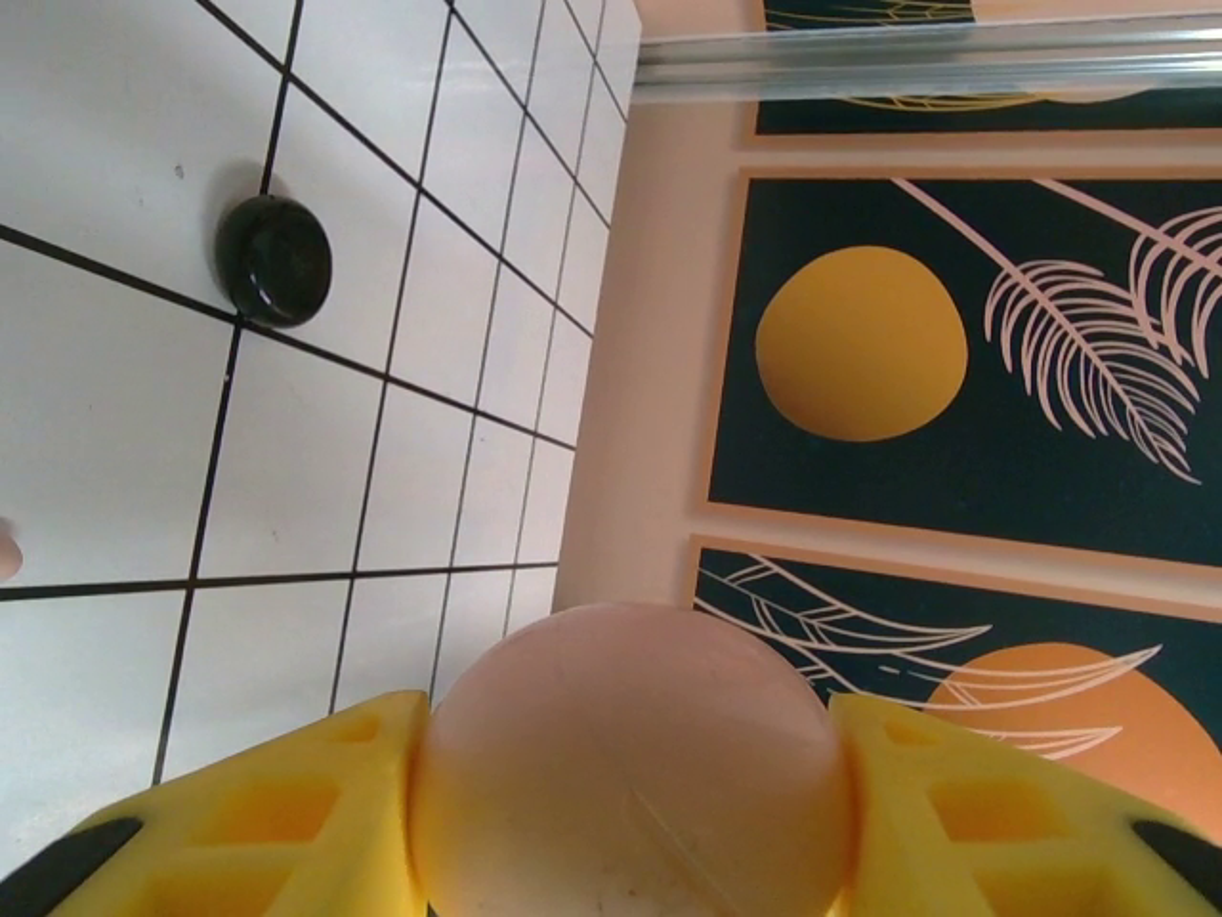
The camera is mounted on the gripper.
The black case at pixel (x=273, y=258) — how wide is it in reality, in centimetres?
4.4 cm or so.

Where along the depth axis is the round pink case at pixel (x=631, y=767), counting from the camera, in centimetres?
Close to 7.4 cm.

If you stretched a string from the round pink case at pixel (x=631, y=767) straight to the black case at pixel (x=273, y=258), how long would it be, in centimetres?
The distance is about 25.7 cm.

